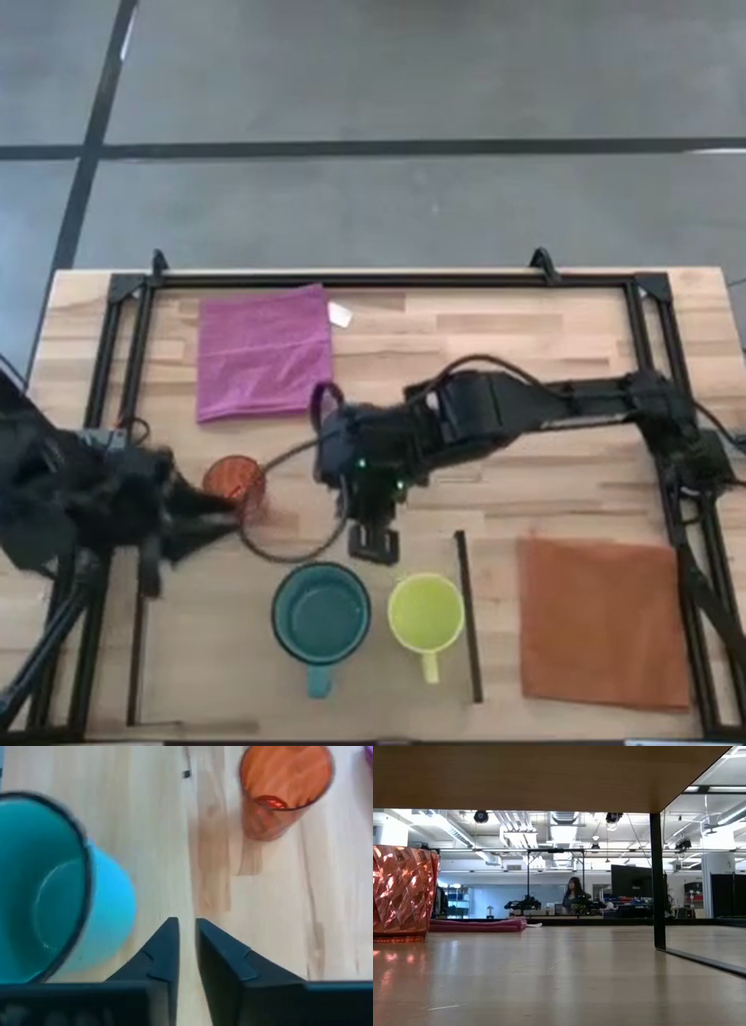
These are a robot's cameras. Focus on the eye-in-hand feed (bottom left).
How far does the teal mug at (x=0, y=893) lie from the point of view of this shot? Answer in inches.
about 7in
Which direction and how far sideways to align the fingertips with the teal mug at (x=0, y=893)? Answer in inches.
left by 5in
